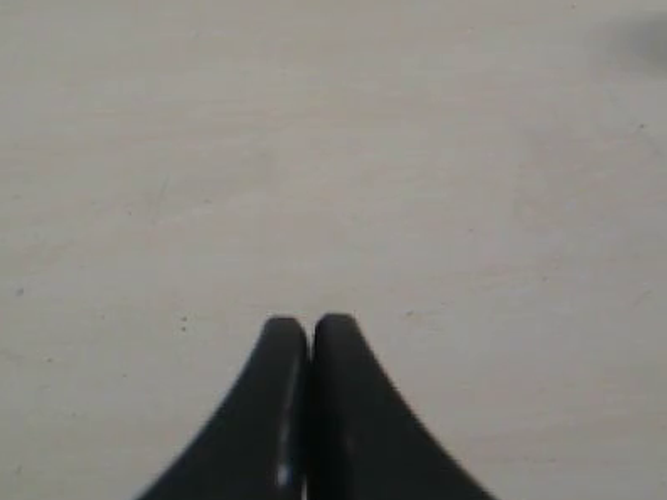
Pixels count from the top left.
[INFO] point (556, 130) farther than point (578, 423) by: 14.0 centimeters
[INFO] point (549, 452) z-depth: 30.2 centimeters
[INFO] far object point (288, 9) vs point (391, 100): Point (288, 9)
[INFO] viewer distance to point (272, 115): 48.5 centimeters
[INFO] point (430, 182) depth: 42.2 centimeters
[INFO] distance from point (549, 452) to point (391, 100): 24.7 centimeters
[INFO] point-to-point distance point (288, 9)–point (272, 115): 14.5 centimeters
